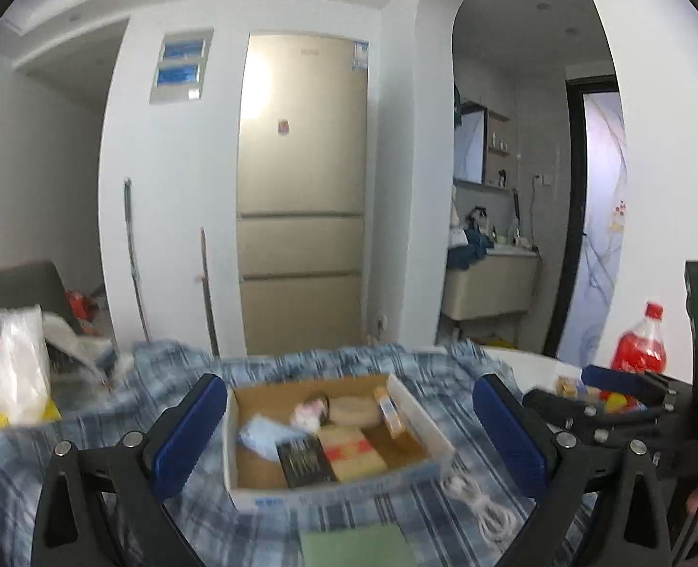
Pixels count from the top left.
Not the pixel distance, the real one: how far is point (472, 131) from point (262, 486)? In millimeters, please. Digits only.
2341

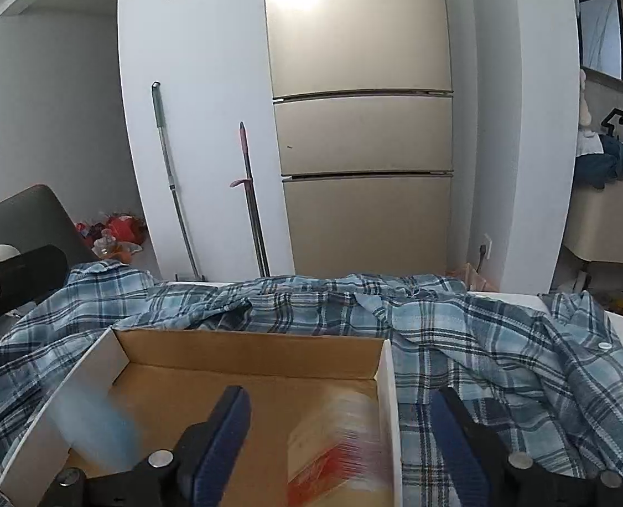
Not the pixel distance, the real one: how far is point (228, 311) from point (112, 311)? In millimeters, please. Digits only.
162

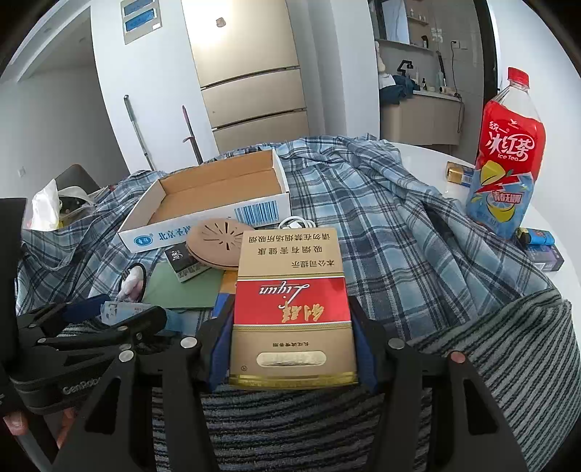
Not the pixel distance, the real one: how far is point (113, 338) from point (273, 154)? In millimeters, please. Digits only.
359

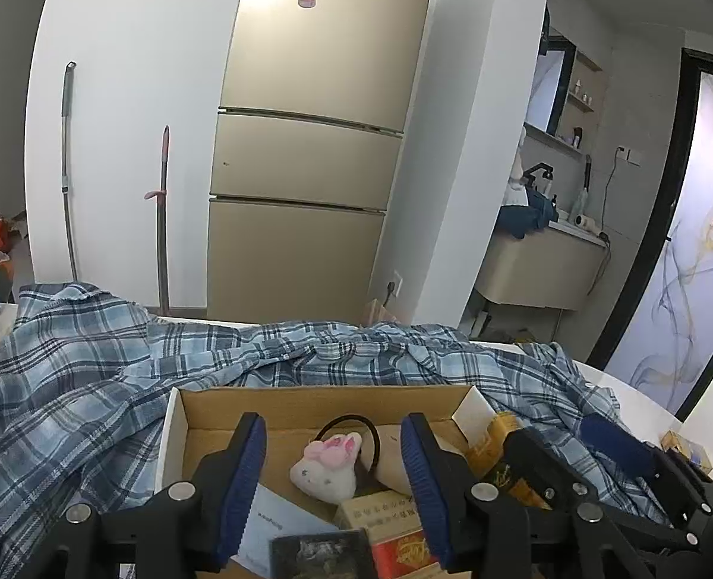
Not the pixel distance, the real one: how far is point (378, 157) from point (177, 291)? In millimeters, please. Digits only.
1073

